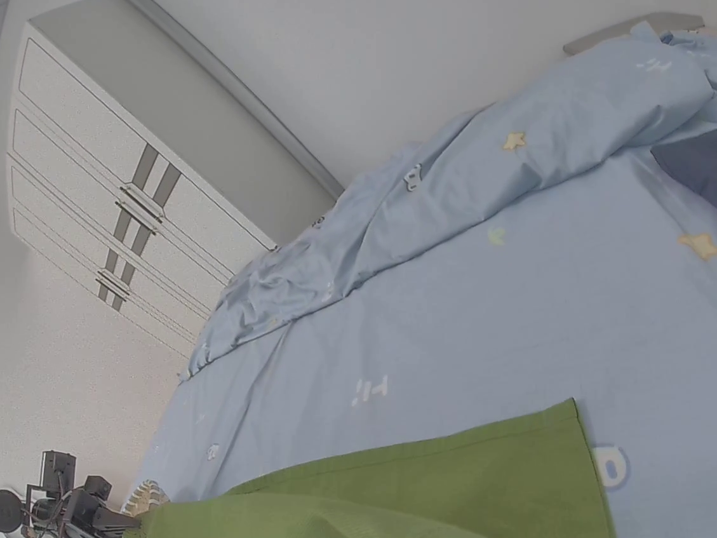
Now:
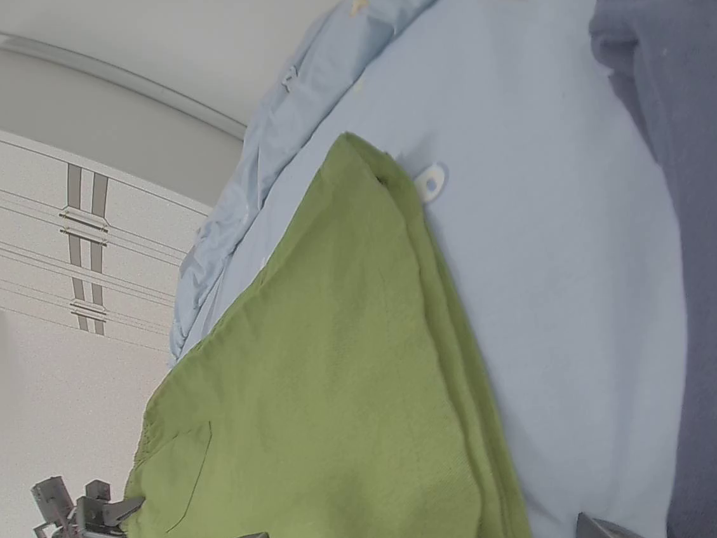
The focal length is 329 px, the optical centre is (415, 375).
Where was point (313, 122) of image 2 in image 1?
[431, 240]
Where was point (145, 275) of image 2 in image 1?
[183, 277]
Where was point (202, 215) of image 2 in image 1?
[262, 247]
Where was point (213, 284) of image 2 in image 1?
[264, 335]
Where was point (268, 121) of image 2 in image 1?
[379, 211]
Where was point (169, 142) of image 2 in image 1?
[249, 161]
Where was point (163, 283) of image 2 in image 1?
[197, 290]
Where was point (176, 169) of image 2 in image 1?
[249, 191]
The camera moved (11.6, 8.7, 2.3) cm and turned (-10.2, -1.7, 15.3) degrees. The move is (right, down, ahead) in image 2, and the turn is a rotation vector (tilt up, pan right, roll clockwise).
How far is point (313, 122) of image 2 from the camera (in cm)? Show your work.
Match in image 1: (431, 240)
Lens distortion: too large to triangulate
Estimated depth ≈ 38.0 cm
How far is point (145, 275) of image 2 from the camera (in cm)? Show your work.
Match in image 1: (183, 277)
Lens distortion: too large to triangulate
Estimated depth ≈ 133.8 cm
